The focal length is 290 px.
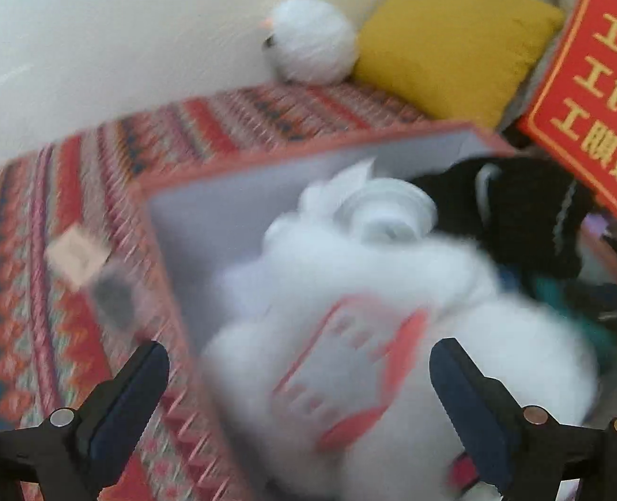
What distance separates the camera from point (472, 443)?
0.203 ft

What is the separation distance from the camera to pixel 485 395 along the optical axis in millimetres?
67

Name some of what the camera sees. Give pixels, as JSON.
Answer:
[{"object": "container", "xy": [207, 187]}, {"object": "white plush toy", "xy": [397, 348]}, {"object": "patterned cover", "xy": [19, 301]}]

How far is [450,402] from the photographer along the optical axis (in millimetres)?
80

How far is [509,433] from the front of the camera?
52mm
